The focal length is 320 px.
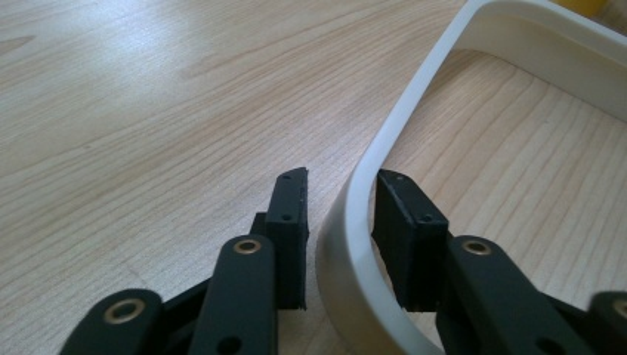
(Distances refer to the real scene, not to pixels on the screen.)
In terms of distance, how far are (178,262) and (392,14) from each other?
0.17 metres

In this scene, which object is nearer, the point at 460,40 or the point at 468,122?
the point at 468,122

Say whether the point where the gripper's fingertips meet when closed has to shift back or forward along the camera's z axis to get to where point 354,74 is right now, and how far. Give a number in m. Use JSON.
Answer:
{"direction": "forward", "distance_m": 0.039}

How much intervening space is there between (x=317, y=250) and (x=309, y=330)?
2.5 cm

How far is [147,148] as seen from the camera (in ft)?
0.38

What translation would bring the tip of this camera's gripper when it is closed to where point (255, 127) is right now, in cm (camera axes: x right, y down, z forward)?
(-3.3, -2.6, 1.6)

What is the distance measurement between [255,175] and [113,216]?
0.157ft

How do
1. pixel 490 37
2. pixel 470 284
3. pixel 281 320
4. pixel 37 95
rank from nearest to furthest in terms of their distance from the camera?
pixel 470 284
pixel 281 320
pixel 37 95
pixel 490 37

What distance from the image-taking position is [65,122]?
116mm

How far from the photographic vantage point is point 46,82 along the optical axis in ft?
0.40

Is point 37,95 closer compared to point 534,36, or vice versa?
point 37,95

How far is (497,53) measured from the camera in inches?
6.85

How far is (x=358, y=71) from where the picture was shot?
0.15 metres

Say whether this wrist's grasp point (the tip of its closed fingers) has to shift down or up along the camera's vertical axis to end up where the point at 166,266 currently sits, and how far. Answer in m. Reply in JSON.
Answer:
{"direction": "down", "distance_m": 0.021}

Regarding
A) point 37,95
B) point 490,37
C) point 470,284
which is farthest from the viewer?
point 490,37

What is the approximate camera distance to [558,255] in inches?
4.79

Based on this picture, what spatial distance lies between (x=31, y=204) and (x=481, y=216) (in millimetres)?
157

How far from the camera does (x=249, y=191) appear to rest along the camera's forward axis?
0.11 m

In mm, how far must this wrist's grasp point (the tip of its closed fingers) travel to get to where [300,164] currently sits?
21

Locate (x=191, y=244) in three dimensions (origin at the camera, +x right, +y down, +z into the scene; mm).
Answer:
(-39, 22, 103)

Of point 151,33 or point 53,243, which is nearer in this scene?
point 53,243

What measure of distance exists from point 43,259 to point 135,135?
4.9 cm

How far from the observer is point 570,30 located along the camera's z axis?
0.15 metres

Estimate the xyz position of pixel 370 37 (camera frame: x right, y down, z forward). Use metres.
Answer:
(0.031, -0.072, 0.166)

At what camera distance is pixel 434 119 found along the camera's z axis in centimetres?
14.6

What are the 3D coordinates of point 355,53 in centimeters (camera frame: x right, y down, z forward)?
(2.2, -6.1, 15.8)

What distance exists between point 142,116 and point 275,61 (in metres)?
0.06
